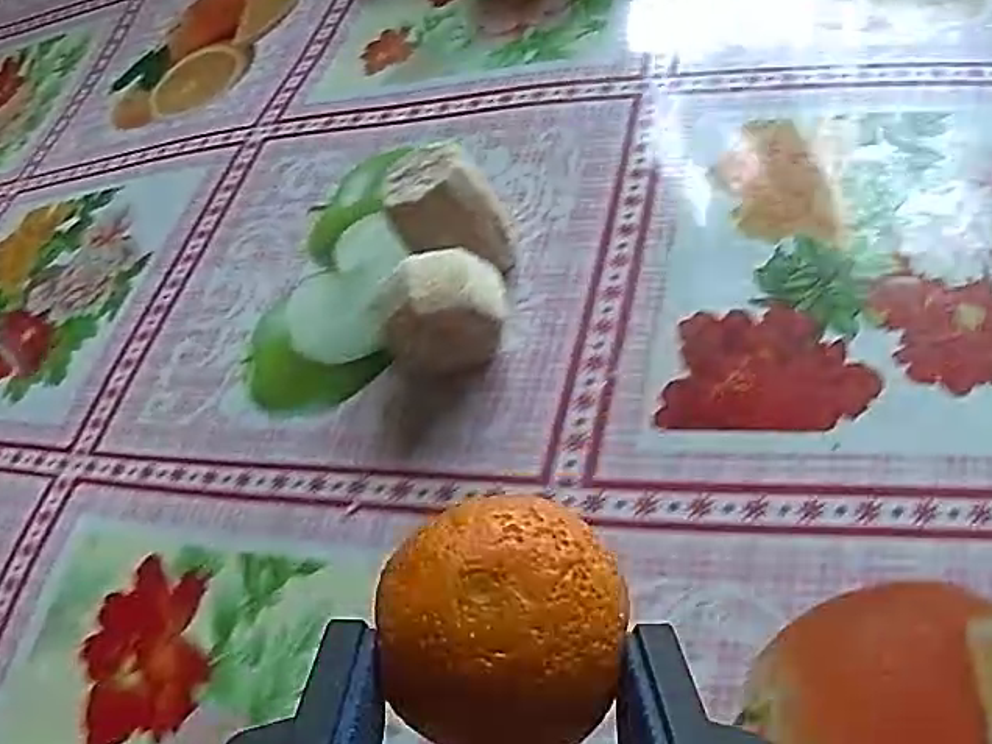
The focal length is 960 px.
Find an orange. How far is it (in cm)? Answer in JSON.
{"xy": [498, 605], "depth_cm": 11.1}
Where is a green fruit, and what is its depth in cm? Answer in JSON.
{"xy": [281, 379], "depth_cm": 21.4}
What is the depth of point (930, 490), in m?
0.147
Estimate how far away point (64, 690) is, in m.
0.178
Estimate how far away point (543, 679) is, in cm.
10.8
